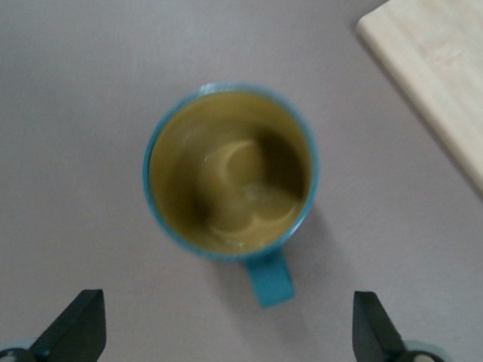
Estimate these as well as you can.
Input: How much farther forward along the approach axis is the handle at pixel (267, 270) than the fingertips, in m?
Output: 0.035 meters forward.
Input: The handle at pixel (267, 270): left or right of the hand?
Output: Right, as far as I can tell.
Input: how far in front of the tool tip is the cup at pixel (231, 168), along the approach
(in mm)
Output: That'd be 134 millimeters.
